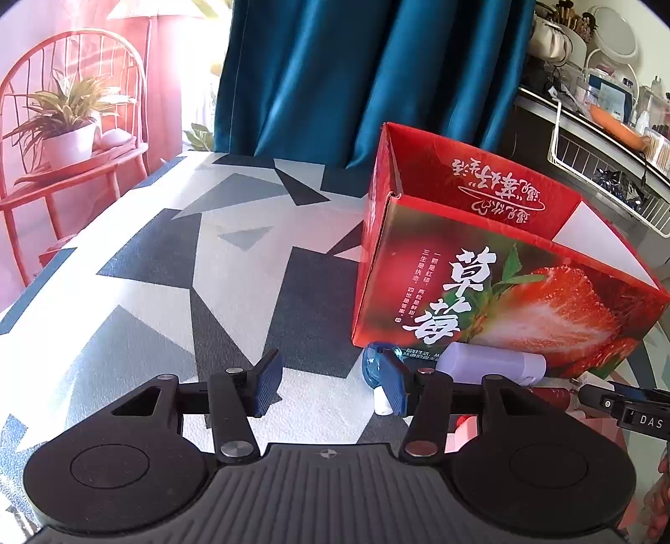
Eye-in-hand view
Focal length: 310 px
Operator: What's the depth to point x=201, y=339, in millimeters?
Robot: ~225 millimetres.
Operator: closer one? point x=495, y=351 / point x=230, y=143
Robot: Point x=495, y=351.
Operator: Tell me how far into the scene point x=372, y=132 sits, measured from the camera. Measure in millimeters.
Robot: ~481 millimetres.
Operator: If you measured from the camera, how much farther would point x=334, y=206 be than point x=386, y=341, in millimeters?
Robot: ~184 millimetres.
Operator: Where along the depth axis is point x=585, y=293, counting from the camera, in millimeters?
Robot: ~173 millimetres.
